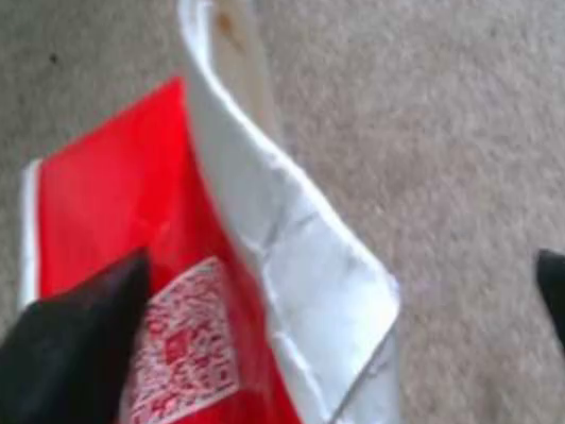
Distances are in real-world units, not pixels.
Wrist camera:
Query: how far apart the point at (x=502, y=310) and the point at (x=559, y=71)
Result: about 10.2 centimetres
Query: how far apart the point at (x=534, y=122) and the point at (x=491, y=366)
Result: about 9.0 centimetres
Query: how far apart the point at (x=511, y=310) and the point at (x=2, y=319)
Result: about 15.7 centimetres
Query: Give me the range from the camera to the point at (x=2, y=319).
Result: about 15.5 centimetres
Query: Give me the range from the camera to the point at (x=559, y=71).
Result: about 22.2 centimetres
